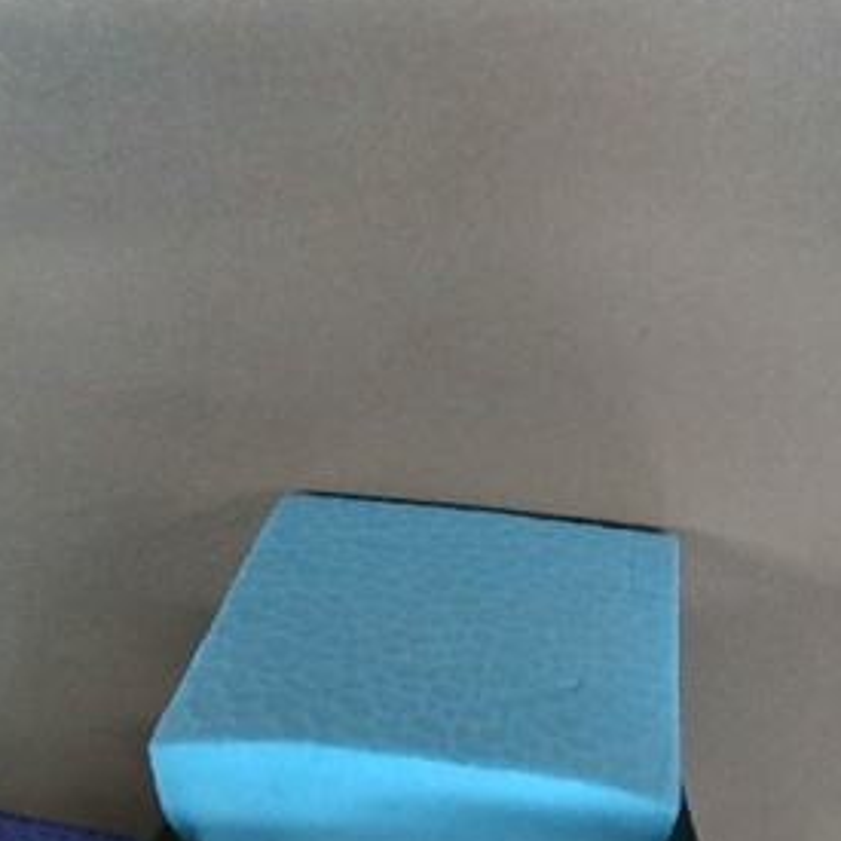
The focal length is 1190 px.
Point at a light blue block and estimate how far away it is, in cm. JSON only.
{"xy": [420, 738], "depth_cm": 12.3}
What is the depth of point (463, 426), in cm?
17.3
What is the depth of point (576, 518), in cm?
17.7
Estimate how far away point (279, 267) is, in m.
0.17
